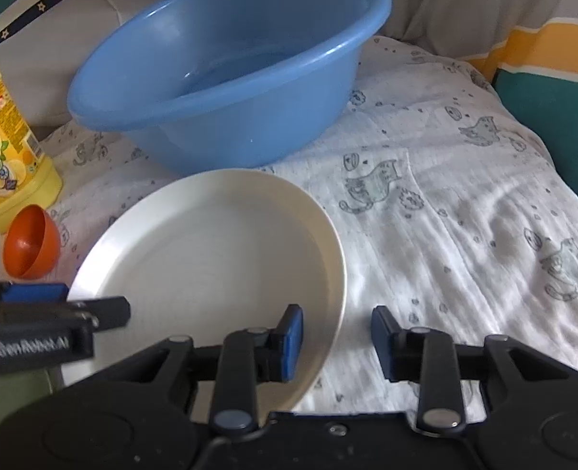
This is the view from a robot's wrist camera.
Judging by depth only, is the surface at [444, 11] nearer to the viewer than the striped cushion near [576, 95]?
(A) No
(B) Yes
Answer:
(A) No
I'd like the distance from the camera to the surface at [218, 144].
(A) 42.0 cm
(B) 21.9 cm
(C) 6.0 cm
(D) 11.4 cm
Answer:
(B) 21.9 cm
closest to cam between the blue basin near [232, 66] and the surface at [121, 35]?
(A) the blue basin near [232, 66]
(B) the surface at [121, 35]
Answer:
(B) the surface at [121, 35]
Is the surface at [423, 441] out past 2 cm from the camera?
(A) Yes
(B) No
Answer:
(A) Yes
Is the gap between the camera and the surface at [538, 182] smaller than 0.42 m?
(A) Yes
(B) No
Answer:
(A) Yes
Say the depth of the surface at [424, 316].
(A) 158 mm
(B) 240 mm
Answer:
(A) 158 mm
